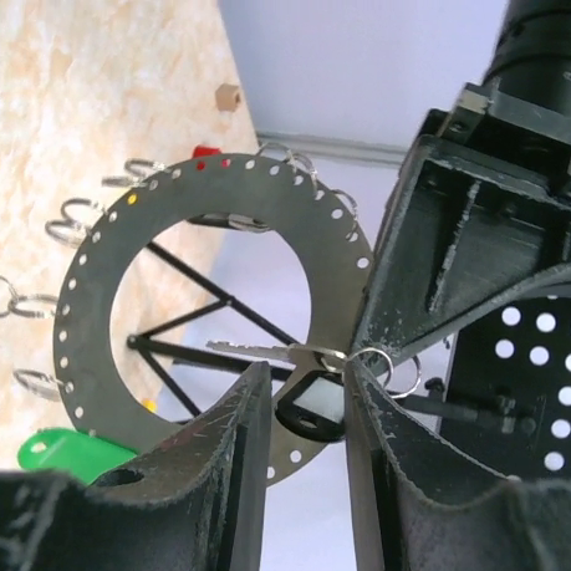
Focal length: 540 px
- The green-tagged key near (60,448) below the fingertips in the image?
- yes
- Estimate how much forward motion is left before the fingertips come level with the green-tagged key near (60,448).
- 6 mm
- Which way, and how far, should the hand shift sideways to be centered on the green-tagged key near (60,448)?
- left by 93 mm
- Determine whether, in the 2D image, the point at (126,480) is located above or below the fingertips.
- below
